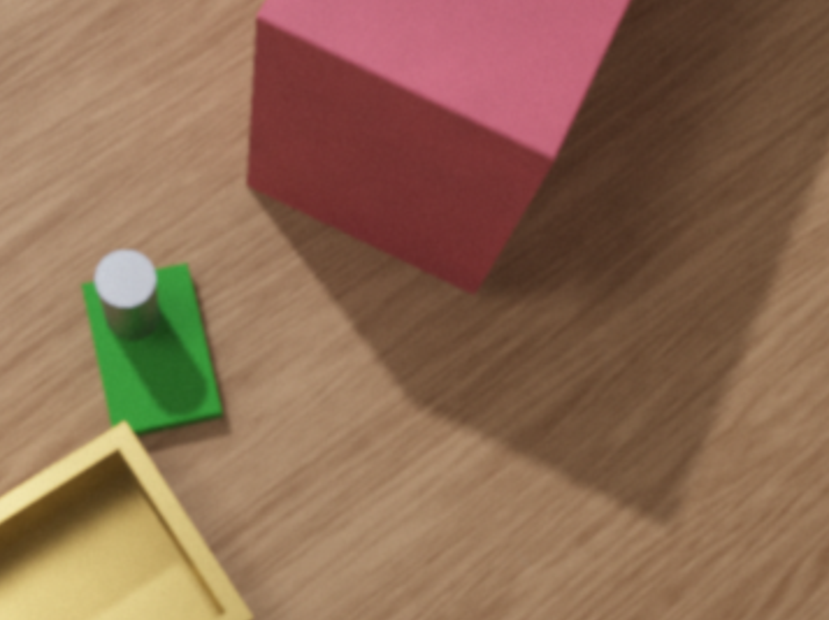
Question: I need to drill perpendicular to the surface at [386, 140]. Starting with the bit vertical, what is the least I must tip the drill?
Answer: about 90°

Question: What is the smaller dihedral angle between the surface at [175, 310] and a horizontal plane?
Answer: about 0°

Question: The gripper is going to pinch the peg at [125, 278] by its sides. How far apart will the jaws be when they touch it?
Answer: about 2.2 centimetres

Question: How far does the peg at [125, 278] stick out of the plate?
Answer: about 4.5 centimetres

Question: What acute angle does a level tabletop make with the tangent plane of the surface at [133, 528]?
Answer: about 0°

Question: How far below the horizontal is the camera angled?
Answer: about 71°

